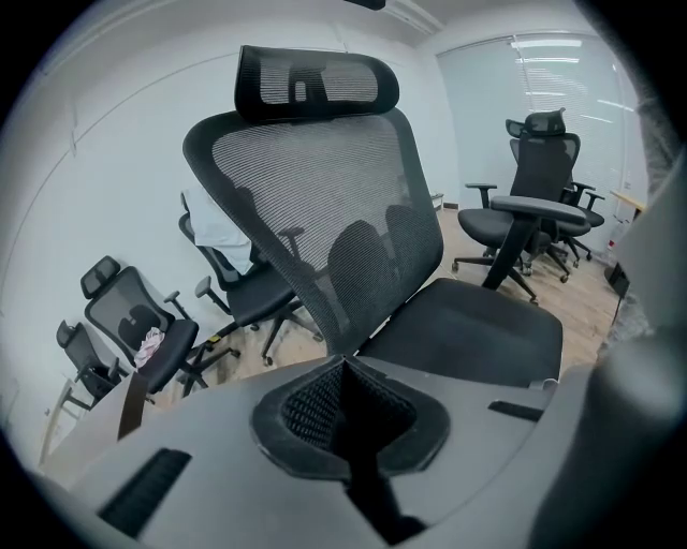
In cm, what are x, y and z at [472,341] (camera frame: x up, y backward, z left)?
(-15.1, -31.4, -30.8)

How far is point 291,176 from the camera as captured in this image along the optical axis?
0.225 metres

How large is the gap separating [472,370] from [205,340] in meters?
1.752

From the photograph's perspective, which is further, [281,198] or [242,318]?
[242,318]

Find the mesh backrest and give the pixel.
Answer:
[322, 204]

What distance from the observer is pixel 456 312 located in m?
0.391

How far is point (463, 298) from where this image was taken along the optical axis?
1.359 feet

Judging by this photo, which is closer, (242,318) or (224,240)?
(242,318)

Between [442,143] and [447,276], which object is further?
[442,143]

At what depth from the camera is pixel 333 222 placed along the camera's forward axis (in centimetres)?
26.7

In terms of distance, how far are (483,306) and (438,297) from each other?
13.4 cm

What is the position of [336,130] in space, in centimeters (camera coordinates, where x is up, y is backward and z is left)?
(29.2, -25.4, 1.4)

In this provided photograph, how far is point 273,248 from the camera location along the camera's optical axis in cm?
21.7

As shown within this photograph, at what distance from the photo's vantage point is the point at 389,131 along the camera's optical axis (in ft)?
1.011

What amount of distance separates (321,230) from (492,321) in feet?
1.529

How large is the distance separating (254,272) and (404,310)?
3.129ft

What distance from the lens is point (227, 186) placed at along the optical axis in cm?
17.8

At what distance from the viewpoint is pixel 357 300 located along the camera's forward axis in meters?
0.306
